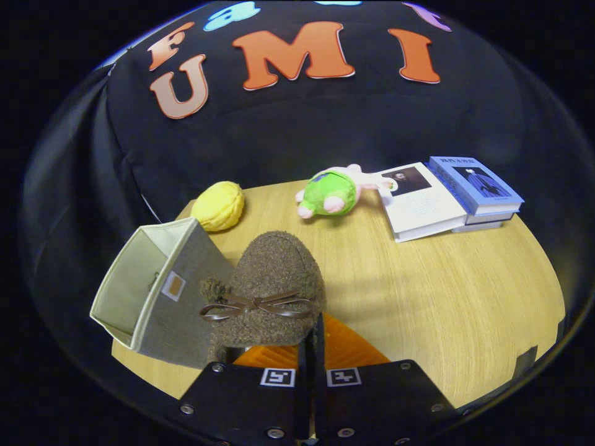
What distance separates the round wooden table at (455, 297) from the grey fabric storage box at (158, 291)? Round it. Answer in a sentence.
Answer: The estimated distance from the grey fabric storage box at (158, 291) to the round wooden table at (455, 297) is 0.45 metres.
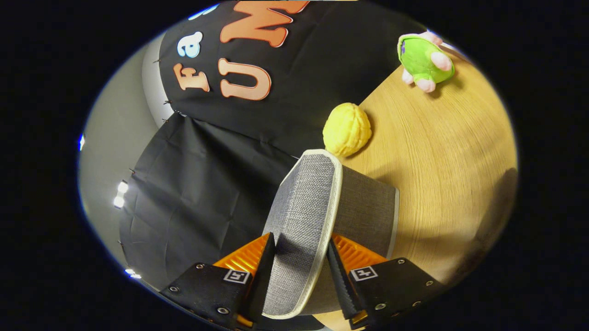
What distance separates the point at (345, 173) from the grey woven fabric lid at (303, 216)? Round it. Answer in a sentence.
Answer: The estimated distance from the grey woven fabric lid at (303, 216) to the point at (345, 173) is 0.08 metres.
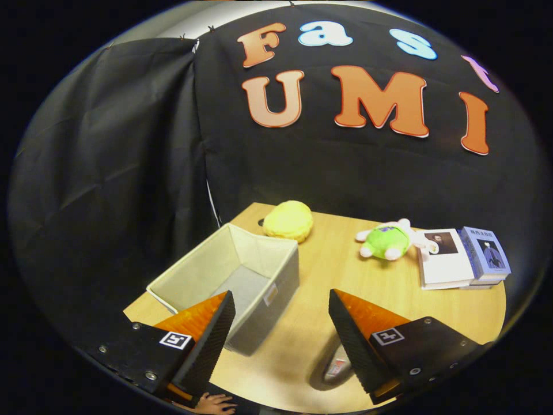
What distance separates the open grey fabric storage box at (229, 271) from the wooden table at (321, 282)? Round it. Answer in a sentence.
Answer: The estimated distance from the wooden table at (321, 282) to the open grey fabric storage box at (229, 271) is 0.24 metres.
